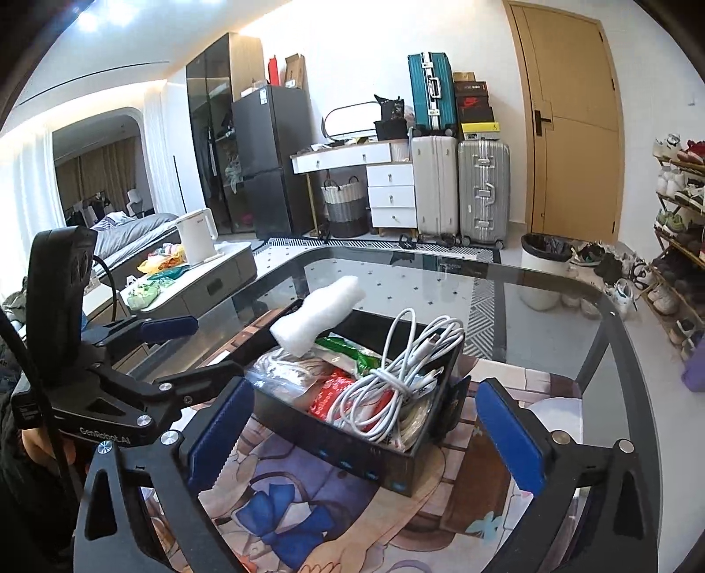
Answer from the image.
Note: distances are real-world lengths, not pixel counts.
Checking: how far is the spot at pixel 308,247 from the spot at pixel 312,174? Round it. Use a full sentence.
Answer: The real-world distance between the spot at pixel 308,247 and the spot at pixel 312,174 is approximately 73 cm.
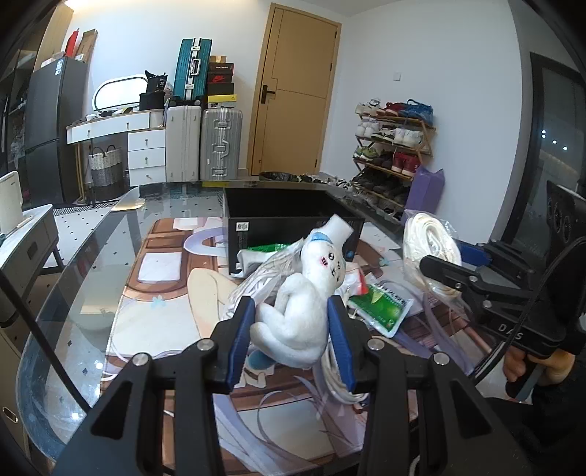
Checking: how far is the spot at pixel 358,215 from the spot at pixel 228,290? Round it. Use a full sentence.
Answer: The real-world distance between the spot at pixel 358,215 and the spot at pixel 228,290 is approximately 19 cm.
